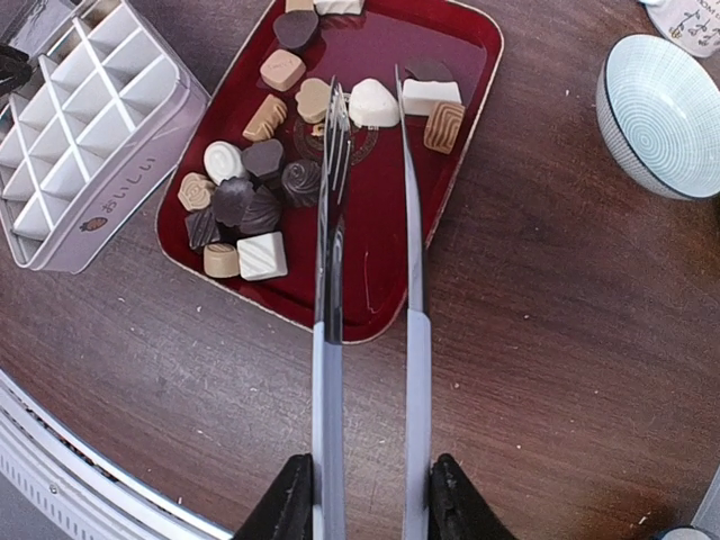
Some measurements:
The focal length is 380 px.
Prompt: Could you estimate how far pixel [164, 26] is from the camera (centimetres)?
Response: 25.8 centimetres, roughly.

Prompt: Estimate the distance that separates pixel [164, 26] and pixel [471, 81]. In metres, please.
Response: ~0.265 metres

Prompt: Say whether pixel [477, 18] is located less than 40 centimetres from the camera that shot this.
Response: Yes.

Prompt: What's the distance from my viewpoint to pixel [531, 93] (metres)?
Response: Somewhere near 0.229 metres.

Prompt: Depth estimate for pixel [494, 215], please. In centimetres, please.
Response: Estimated at 22.6 centimetres.

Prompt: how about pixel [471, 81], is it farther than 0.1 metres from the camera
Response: Yes.

